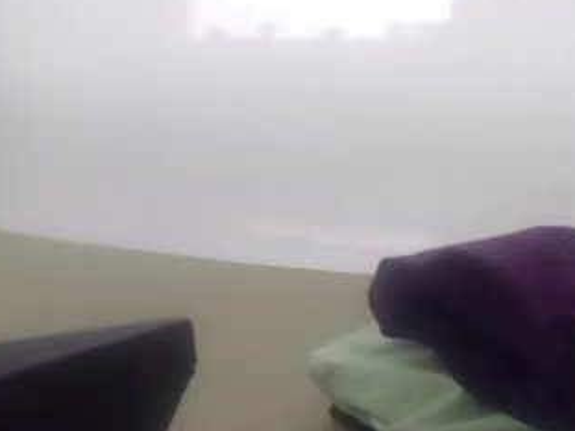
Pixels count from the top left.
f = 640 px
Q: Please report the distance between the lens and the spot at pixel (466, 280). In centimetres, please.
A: 27.7
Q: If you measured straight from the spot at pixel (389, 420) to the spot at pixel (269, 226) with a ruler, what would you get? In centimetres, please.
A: 44.7
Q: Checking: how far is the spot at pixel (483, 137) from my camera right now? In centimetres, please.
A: 62.6
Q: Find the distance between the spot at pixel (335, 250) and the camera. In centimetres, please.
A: 70.0
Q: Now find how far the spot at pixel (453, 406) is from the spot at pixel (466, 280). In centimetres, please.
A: 5.8
